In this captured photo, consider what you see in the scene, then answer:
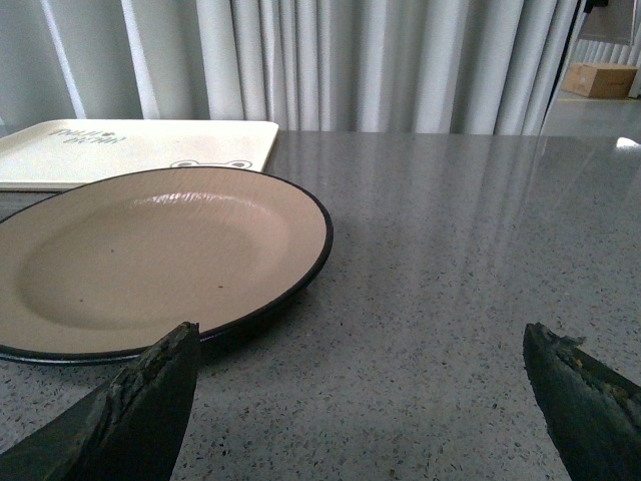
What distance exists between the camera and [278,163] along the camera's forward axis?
52.9cm

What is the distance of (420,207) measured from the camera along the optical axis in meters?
0.415

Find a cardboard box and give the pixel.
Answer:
(601,79)

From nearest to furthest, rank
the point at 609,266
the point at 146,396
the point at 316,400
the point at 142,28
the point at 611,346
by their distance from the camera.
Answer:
1. the point at 146,396
2. the point at 316,400
3. the point at 611,346
4. the point at 609,266
5. the point at 142,28

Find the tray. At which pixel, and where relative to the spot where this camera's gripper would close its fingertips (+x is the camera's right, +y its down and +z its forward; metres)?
(131, 149), offset (-0.278, -0.159, 0.465)

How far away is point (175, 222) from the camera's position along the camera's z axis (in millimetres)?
327

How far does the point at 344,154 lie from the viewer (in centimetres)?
56.9

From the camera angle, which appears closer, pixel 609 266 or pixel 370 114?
pixel 609 266

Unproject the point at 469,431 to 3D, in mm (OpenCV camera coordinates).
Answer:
(71, 89, 190)

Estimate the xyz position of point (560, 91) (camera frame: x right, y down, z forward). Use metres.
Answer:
(0.391, -0.251, 0.645)

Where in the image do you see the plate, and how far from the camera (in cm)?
[151, 251], 29.8 cm

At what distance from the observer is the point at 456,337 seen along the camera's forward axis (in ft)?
0.811

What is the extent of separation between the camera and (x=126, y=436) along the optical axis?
6.9 cm

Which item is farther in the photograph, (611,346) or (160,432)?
(611,346)

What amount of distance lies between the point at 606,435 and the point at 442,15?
649mm

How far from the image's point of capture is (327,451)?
181 millimetres

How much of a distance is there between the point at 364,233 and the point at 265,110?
15.22 inches

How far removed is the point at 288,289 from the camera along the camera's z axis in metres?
0.213

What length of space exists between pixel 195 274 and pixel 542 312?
9.39 inches

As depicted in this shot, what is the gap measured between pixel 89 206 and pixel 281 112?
40.8cm
